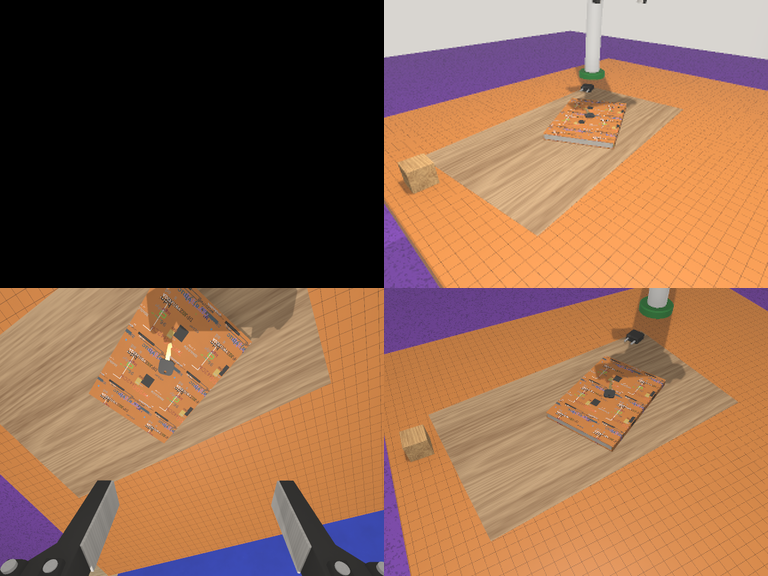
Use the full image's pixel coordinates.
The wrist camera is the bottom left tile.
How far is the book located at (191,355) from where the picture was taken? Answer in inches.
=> 12.4 in.
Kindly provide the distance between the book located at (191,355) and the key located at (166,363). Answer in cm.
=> 3.7 cm.
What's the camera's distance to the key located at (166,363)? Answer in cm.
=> 31.7 cm.
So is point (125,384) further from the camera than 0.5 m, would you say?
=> No.
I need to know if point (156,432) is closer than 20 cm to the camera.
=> No.
